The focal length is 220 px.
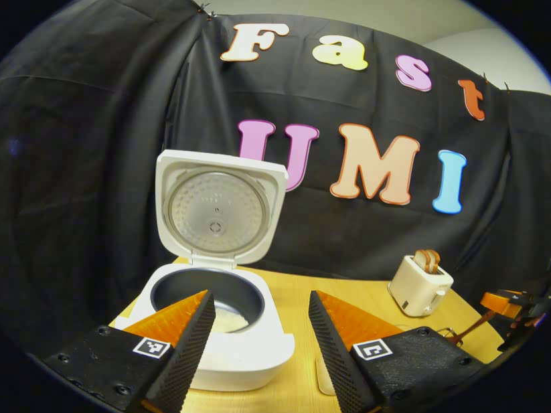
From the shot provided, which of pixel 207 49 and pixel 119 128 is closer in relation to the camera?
pixel 119 128

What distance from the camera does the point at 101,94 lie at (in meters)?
0.370

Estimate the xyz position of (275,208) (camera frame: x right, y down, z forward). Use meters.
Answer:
(0.000, 0.004, 0.380)

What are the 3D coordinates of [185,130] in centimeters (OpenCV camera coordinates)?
(-31.9, -31.0, 67.3)

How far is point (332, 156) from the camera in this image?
0.703 meters

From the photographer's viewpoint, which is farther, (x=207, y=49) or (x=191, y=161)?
(x=207, y=49)

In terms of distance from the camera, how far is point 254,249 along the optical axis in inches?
16.24

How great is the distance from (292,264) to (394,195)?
1.622 feet

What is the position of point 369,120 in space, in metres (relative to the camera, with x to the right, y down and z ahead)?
(0.336, -0.344, 0.651)

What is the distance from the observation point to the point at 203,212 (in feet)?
1.202

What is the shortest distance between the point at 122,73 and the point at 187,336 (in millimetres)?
749

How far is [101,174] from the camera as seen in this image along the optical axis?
478 mm

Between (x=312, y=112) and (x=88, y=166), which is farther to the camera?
(x=312, y=112)

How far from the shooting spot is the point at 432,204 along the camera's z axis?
686 millimetres

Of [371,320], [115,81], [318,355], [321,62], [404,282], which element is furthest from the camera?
[321,62]

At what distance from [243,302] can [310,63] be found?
2.910 feet

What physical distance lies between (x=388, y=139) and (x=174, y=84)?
0.826 meters

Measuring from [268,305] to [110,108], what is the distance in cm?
71.0

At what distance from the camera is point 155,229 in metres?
0.723

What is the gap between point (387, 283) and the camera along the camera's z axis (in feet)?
2.295

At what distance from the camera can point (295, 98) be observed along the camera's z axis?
672 millimetres

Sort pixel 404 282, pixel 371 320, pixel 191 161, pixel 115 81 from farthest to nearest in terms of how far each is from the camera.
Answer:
pixel 404 282 → pixel 115 81 → pixel 191 161 → pixel 371 320

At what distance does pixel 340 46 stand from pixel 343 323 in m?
0.964
